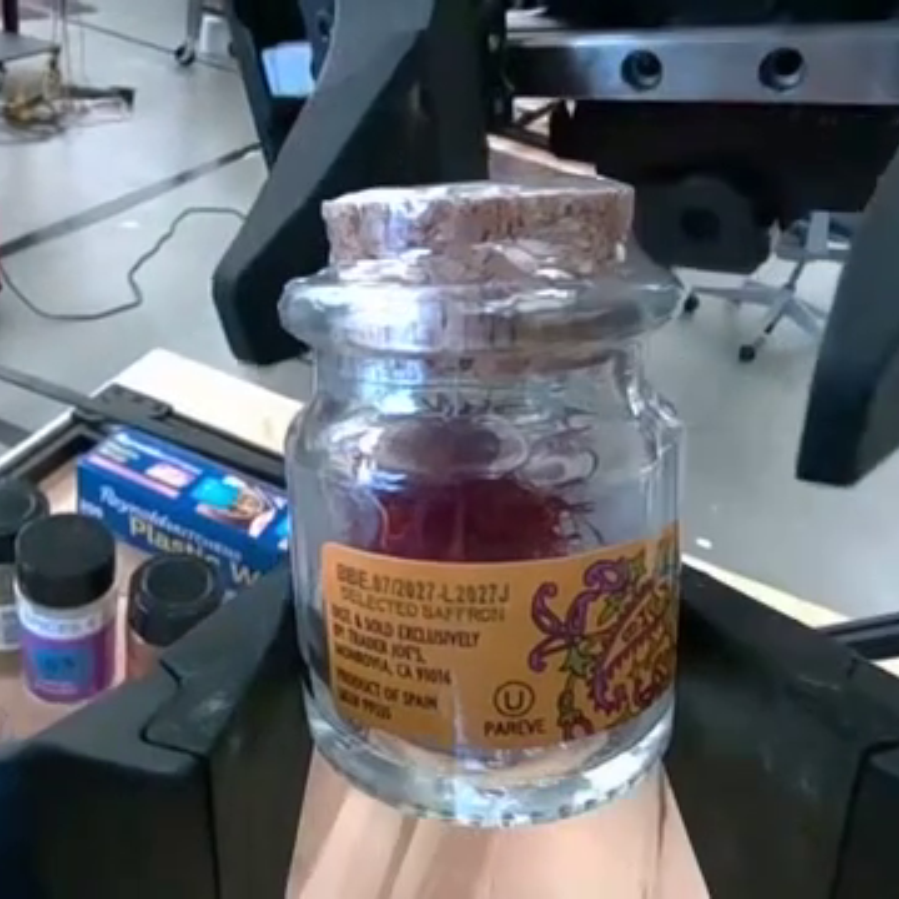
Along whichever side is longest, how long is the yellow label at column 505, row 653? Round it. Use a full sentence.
At full length, the yellow label at column 505, row 653 measures close to 3 centimetres.

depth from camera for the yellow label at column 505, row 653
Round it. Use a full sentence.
The camera sees the yellow label at column 505, row 653 at a depth of 7 centimetres.

